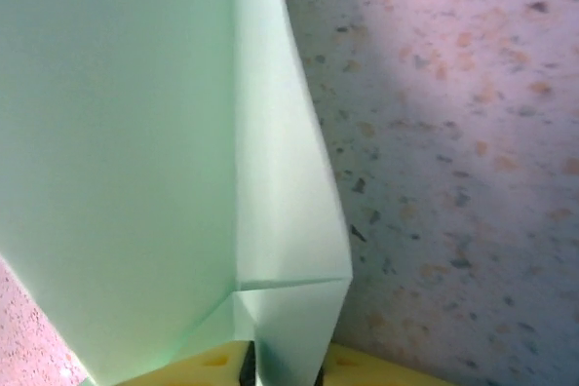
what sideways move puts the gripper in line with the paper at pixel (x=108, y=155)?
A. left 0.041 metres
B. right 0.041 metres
A.
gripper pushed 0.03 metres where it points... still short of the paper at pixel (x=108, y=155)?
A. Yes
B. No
B.
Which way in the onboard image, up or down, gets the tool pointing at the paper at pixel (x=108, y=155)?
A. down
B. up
B.
